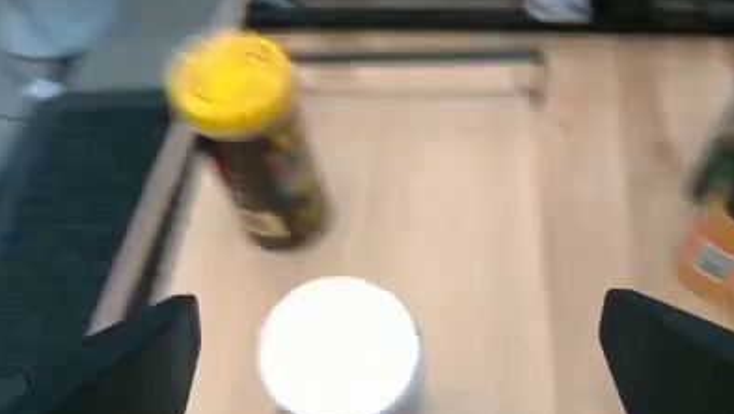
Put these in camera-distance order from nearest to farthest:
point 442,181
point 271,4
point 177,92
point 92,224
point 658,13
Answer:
point 177,92 → point 442,181 → point 658,13 → point 271,4 → point 92,224

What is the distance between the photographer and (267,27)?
2.076 feet

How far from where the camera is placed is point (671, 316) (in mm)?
91

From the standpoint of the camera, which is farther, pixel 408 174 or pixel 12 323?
pixel 12 323

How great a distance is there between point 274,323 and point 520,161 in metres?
0.200

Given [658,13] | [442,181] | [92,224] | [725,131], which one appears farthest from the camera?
[92,224]

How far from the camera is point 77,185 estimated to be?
0.740 meters

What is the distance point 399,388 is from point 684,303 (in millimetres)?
344

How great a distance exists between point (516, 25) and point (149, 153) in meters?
0.464

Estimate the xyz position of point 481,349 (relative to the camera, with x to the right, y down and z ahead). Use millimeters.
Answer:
(53, 66, 280)

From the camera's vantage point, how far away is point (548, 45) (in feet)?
1.935

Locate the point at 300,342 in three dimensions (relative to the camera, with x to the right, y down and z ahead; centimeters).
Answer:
(-2.0, 4.0, 17.8)

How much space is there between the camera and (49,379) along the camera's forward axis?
7.0 cm

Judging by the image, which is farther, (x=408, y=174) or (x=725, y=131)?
(x=725, y=131)

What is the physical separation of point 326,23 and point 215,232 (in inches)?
13.95

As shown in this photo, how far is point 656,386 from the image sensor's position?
0.091m

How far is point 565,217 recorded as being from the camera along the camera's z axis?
48.3 centimetres

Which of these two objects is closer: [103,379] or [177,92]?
[103,379]

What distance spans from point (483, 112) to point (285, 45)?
323 mm

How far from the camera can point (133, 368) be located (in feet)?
0.259

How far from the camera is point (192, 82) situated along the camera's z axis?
0.794 ft

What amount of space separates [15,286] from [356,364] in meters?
0.635

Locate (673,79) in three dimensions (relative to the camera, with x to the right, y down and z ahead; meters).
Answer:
(0.277, -0.115, 0.550)
